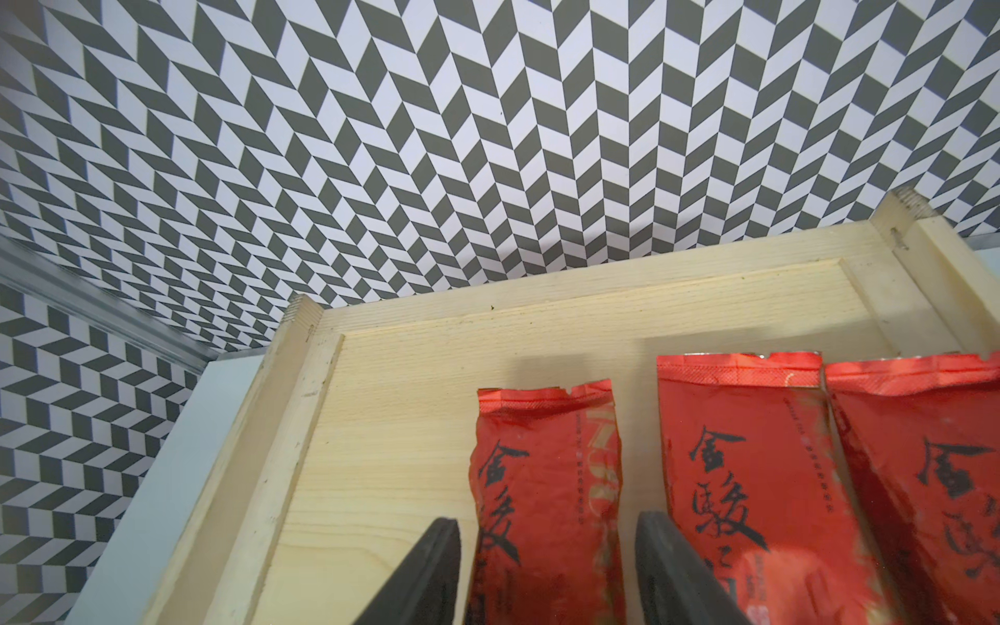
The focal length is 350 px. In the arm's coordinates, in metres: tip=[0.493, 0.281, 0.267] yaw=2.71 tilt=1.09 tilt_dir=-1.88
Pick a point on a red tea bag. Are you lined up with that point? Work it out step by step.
Red tea bag: pixel (547, 459)
Spot straight below the gripper: (523, 524)
Offset right in the image ~ 0.007 m
Offset up in the image ~ 0.015 m
Image right, in the arm's axes = (cos(yaw), sin(yaw)) = (cos(2.71), sin(2.71)) = (-0.908, 0.418)
Image up, in the arm's axes = (-sin(yaw), cos(yaw)) = (-0.418, -0.908)
Move = offset right * image right + offset up * image up = 0.007 * (-0.908, 0.418) + 0.015 * (-0.418, -0.908) = (-0.013, -0.011) m
Target = tip + move = (0.493, 0.281) + (-0.013, -0.011) = (0.480, 0.270) m
Length of the move = sqrt((-0.013)**2 + (-0.011)**2) = 0.017 m
Lined up (within 0.02 m)? 0.017 < 0.02, so yes
